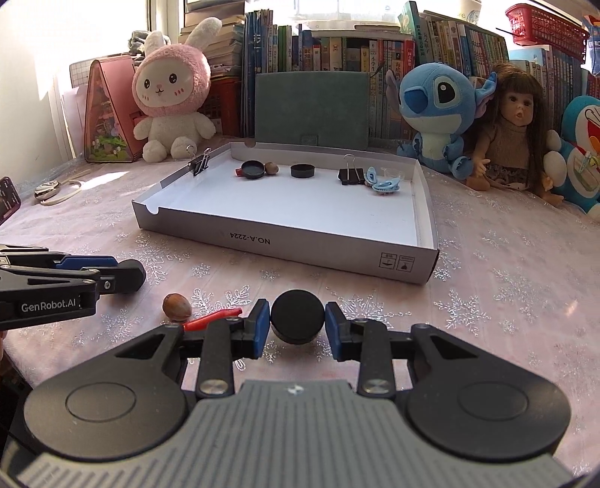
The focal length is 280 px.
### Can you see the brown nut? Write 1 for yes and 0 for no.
1

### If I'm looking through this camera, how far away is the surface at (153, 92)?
Relative to the camera, the surface at (153, 92) sits at a depth of 422mm.

